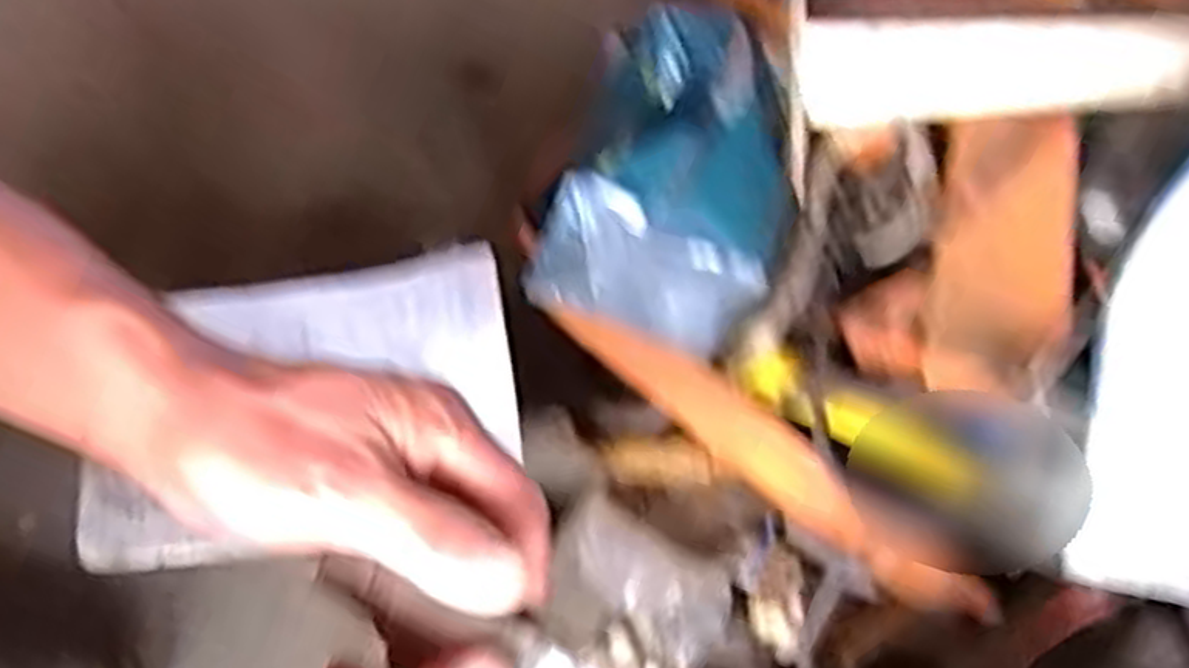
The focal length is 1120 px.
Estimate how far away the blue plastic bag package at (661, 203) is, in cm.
48.5
